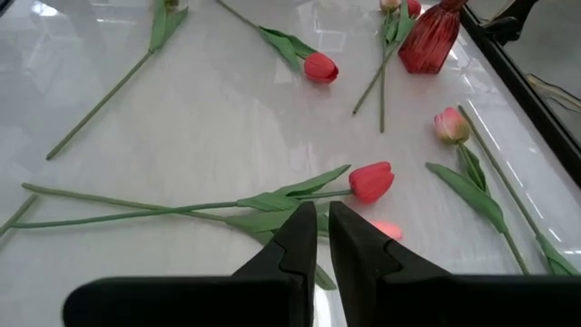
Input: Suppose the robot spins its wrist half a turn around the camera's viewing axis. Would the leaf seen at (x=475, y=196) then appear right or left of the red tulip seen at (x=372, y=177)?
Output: left
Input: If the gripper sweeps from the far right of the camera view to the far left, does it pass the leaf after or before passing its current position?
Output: before
